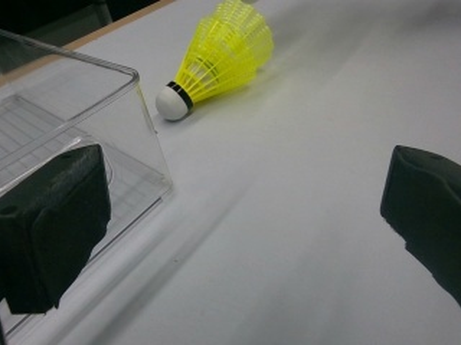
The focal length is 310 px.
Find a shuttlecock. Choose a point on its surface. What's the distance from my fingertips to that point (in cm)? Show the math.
Where the fingertips would meet: at (238, 159), depth ≈ 10.8 cm
Shuttlecock: at (229, 49), depth ≈ 24.9 cm
Ahead = object depth - fingertip depth = 24.9 - 10.8 = 14.1 cm
Right of the fingertips ≈ -0.1 cm
Down from the fingertips ≈ -9.4 cm
Distance = √(ahead² + right² + down²) = √(14.1² + (-0.1)² + (-9.4)²) = 16.9 cm
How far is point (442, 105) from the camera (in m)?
0.22
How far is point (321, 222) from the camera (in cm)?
16.7
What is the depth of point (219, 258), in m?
0.16
